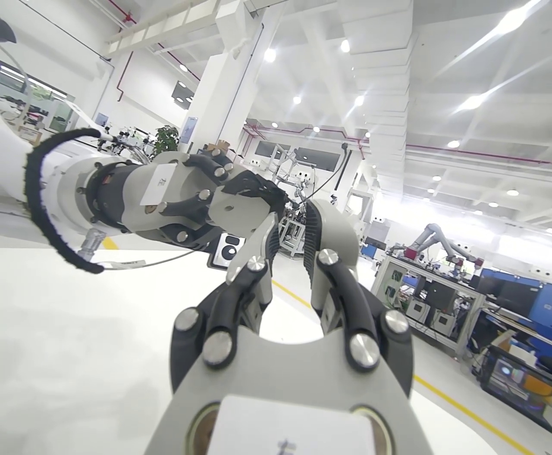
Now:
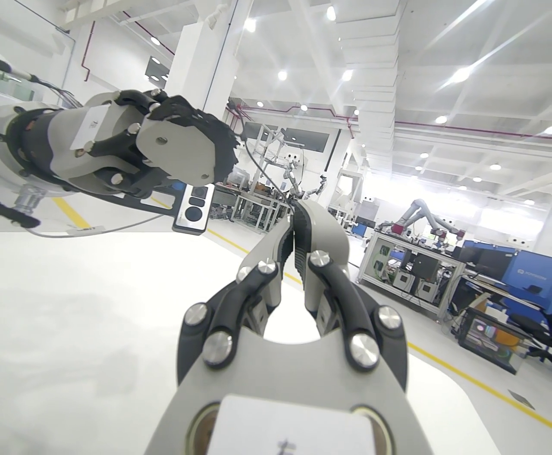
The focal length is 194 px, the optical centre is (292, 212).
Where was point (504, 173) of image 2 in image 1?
[522, 199]
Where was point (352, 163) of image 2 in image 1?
[363, 184]
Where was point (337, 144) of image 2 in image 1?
[348, 165]
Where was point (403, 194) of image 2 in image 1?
[415, 217]
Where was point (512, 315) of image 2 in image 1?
[541, 357]
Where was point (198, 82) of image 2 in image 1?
[219, 106]
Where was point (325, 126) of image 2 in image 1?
[336, 147]
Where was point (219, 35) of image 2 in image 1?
[241, 64]
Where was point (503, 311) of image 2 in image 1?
[532, 352]
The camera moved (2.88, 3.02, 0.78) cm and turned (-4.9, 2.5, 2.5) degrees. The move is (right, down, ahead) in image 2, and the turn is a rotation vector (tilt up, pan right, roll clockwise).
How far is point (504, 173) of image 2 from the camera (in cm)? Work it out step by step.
Same point in image 1: (522, 199)
Lens distortion: small
With the camera's turn undone = (522, 199) rotated by (4.9, -2.5, -2.5) degrees = (504, 174)
Disparity in y = 174 − 173 = 1 px, too small to triangulate
Estimated depth ≈ 569.3 cm
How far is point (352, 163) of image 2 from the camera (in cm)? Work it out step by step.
Same point in image 1: (363, 184)
Lens distortion: small
With the camera's turn undone = (363, 184) rotated by (4.9, -2.5, -2.5) degrees = (353, 164)
Disparity in x = 353 − 352 = 1 px, too small to triangulate
Estimated depth ≈ 738.6 cm
